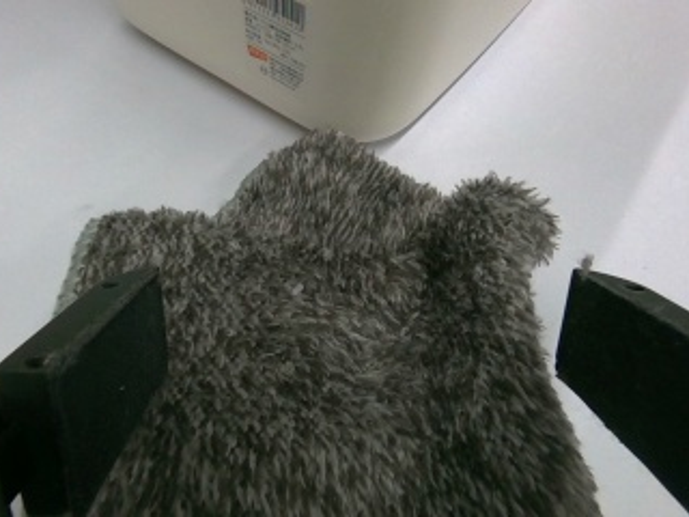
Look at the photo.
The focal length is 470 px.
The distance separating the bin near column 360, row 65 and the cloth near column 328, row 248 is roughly seven centimetres.
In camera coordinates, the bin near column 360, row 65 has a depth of sixteen centimetres.
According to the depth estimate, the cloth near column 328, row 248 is fourteen centimetres from the camera.
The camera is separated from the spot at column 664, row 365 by seven centimetres.
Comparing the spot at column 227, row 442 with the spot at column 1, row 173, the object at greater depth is the spot at column 1, row 173.
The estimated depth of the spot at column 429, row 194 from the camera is seventeen centimetres.
